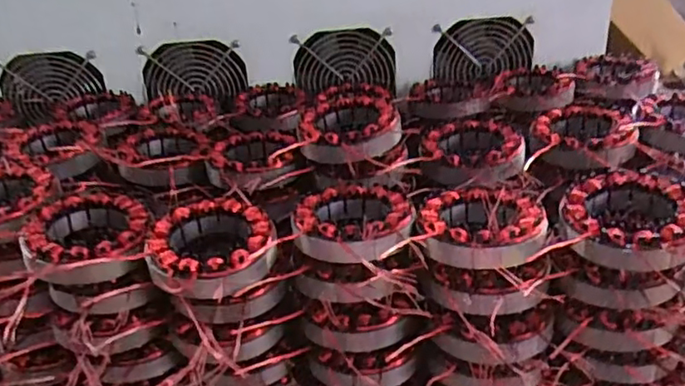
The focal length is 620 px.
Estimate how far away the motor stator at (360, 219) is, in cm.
45.0
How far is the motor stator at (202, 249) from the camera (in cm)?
43.3
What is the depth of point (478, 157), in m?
0.516
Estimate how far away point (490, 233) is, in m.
0.421
